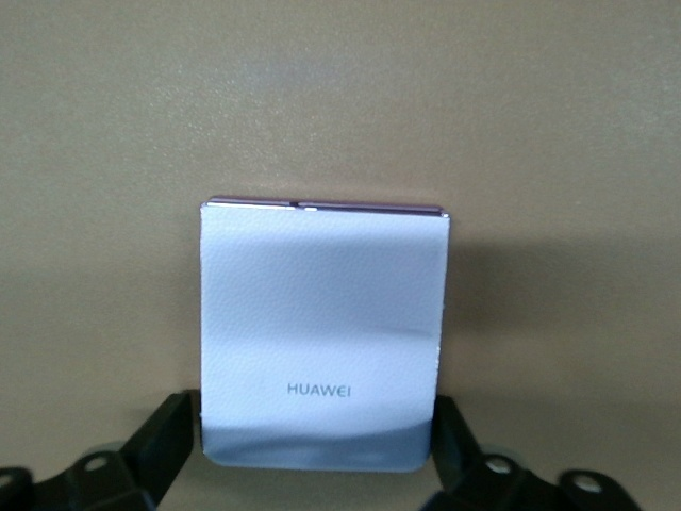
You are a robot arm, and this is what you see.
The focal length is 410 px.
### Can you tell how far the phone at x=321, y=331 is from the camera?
12.8 cm

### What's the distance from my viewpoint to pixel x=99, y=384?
14.8 cm

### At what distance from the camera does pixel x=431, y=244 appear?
12.4 cm

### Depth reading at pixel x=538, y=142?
13.2 cm

